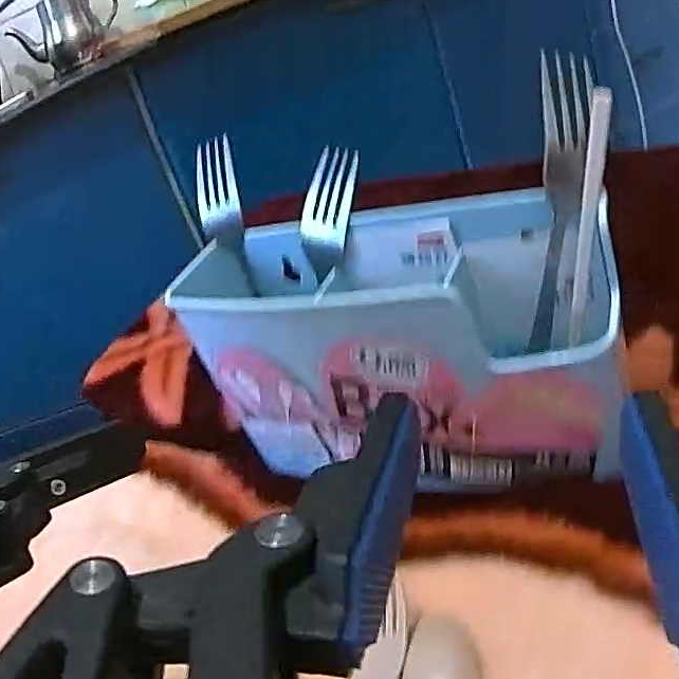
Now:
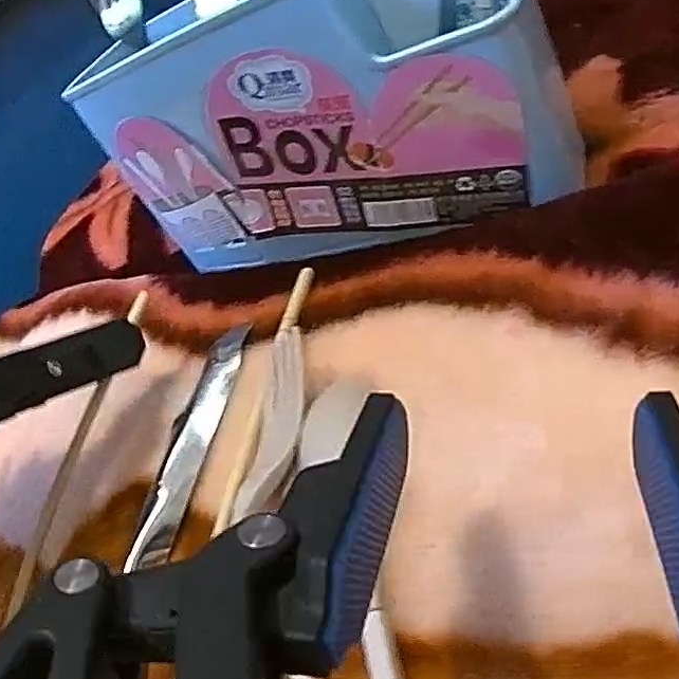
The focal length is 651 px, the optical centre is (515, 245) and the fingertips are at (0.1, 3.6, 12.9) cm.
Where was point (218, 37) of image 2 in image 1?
[349, 316]
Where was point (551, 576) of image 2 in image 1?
out of view
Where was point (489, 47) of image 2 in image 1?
[587, 366]
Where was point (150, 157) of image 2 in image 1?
[251, 378]
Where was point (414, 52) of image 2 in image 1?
[526, 367]
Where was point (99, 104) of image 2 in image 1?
[210, 327]
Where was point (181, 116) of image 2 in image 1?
[293, 361]
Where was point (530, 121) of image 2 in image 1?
[606, 421]
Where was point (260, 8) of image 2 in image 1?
[397, 306]
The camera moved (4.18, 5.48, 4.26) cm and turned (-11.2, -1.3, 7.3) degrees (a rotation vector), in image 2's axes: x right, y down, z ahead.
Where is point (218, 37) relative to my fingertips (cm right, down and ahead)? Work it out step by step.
Same point in image 1: (349, 316)
Lens distortion: too large to triangulate
Estimated depth ≈ 18.6 cm
Right of the camera ≈ -9.6 cm
Down from the camera ≈ -6.7 cm
From the fingertips = (right, down, depth) - fingertips = (-9.6, -6.7, 18.6) - (0.1, 3.6, 12.9) = (-9.7, -10.3, 5.7) cm
Between the fingers? no
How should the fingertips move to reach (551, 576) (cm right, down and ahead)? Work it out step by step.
Same point in image 1: out of view, so can't triangulate
Estimated depth ≈ 12.9 cm
Right of the camera ≈ 0.8 cm
Down from the camera ≈ 7.3 cm
From the fingertips = (right, down, depth) - fingertips = (0.8, 7.3, 12.9) - (0.1, 3.6, 12.9) = (0.7, 3.7, 0.0) cm
Between the fingers? no
